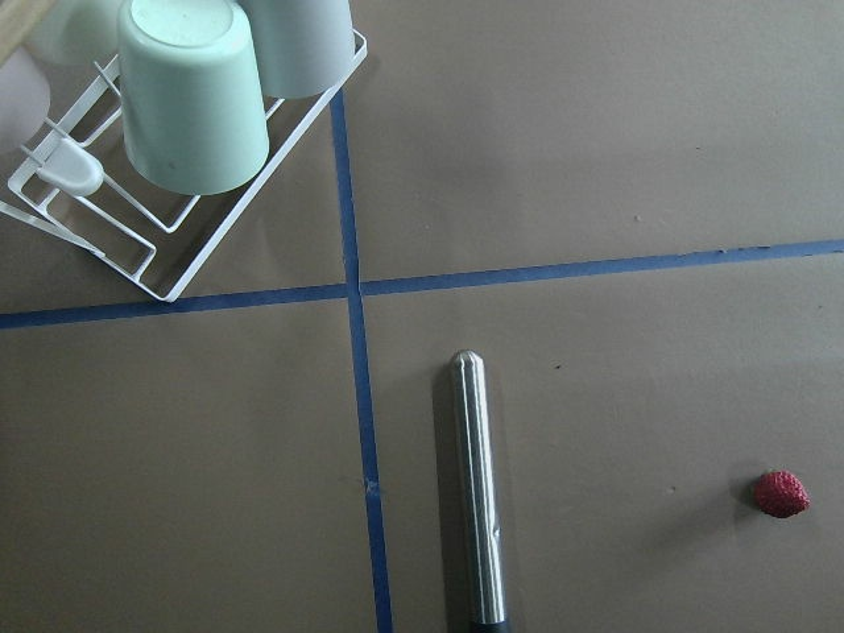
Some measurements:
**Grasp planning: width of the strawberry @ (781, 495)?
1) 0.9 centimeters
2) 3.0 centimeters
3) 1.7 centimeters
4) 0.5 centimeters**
2

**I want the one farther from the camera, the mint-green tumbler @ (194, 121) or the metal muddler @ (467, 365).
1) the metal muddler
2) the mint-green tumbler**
1

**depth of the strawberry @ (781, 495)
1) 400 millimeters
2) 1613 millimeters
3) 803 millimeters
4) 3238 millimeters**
1

